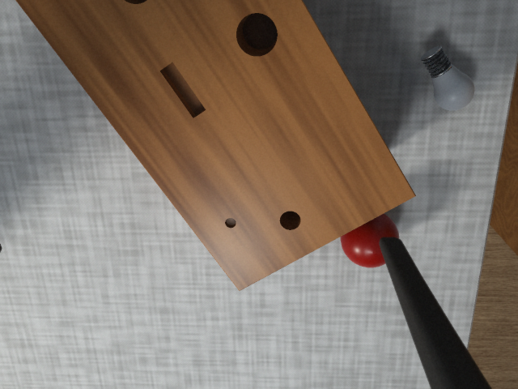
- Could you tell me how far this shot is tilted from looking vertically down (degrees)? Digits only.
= 22
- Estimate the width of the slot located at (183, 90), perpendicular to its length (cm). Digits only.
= 0.8
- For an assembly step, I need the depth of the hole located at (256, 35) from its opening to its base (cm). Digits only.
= 3.6
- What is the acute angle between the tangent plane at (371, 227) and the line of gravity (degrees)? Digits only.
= 40
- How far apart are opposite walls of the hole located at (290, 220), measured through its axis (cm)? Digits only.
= 1.2
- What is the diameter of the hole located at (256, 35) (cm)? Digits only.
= 2.0
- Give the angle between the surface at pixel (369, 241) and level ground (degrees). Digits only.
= 25
